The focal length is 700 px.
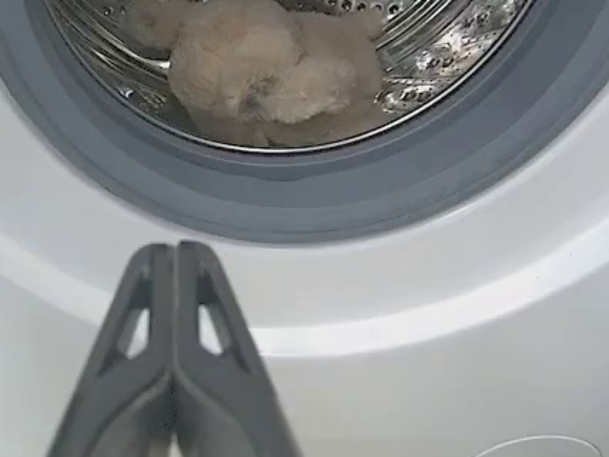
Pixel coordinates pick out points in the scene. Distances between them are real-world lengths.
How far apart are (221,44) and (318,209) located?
0.203 meters

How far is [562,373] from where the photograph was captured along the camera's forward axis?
1.642ft

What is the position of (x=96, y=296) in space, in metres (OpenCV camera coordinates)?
(-0.136, 0.044, 0.436)

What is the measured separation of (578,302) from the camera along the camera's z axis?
459 millimetres

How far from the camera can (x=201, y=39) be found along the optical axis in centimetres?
56.1

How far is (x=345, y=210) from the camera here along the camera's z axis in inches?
16.66

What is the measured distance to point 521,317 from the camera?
0.462 meters

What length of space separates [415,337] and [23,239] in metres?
0.257

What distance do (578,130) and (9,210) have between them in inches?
12.92

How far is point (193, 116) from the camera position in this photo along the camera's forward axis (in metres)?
0.537

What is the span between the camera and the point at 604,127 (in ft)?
1.337

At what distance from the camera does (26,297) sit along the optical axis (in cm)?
41.0

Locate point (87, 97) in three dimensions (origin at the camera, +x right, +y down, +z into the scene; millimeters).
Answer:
(-124, -74, 379)

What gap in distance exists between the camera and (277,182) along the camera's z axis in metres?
0.461

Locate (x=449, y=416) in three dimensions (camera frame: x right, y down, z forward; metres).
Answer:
(0.100, 0.135, 0.520)
